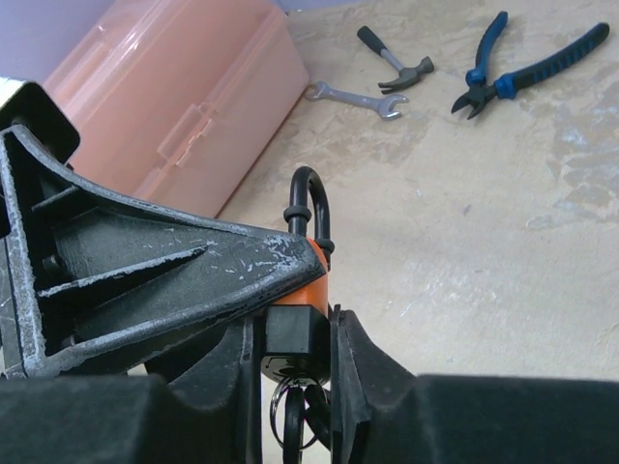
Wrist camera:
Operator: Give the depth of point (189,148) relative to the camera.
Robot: That's 47.5 centimeters.
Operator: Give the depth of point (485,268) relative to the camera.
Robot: That's 34.5 centimeters.
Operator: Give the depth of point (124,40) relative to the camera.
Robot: That's 44.3 centimeters.
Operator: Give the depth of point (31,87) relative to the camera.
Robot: That's 18.7 centimeters.
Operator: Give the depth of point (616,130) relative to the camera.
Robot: That's 35.2 centimeters.
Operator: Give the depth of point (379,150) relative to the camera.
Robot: That's 47.6 centimeters.
